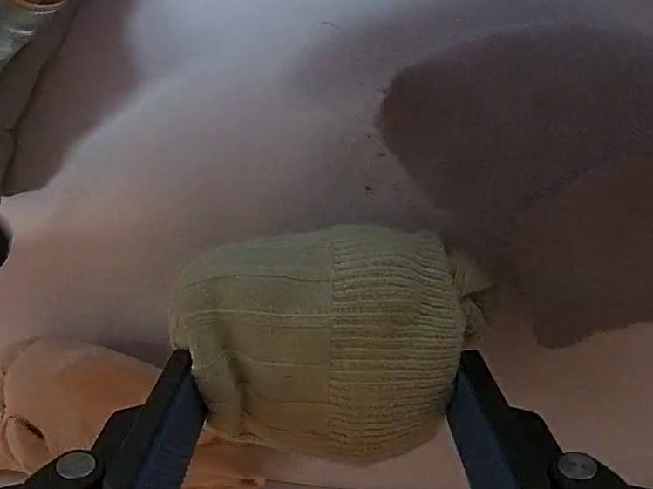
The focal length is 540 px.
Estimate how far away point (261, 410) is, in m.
0.11
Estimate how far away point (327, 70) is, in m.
0.15
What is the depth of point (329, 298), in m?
0.11
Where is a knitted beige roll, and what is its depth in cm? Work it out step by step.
Position in the image: (323, 342)
Opposite edges: (170, 324), (458, 354)
Size in the image = √((458 - 170)² + (354 - 324)²) = 290 px
Real size ≈ 6.2 cm
Distance = focal length × real size / size in the image = 540 × 6.2 / 290 = 11.5 cm
